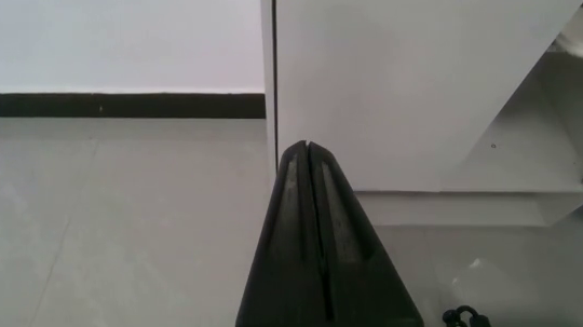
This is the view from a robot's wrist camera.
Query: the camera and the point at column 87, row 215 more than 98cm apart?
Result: no
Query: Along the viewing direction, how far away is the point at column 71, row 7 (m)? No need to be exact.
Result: ~0.51m
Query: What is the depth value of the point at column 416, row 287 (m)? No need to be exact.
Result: ~0.53m
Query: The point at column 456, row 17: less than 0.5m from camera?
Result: yes
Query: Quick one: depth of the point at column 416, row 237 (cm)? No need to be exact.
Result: ~57cm
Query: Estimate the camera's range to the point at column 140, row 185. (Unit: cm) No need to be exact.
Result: ~60cm
